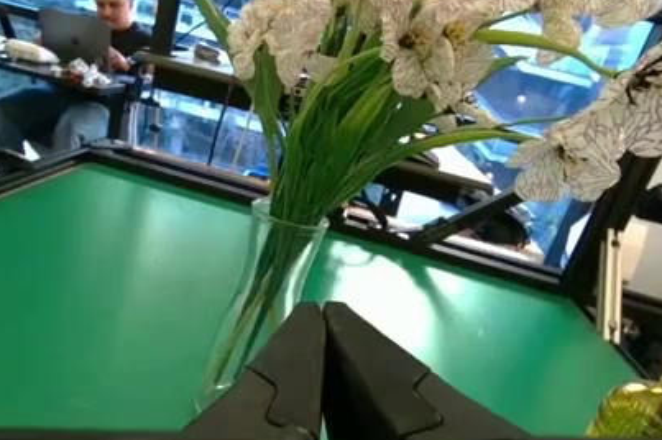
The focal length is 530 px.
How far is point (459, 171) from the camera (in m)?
1.139
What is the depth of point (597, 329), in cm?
67.8
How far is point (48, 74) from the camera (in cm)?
201.7
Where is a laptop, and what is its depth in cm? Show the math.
Pixel: (78, 36)
Endpoints: (42, 34), (108, 43)
Size in the image = sqrt((108 - 42)^2 + (43 - 34)^2) = 67 px
Real size ≈ 29.1 cm
Distance from the camera = focal length * real size / size in the image = 530 * 29.1 / 67 = 230.2 cm
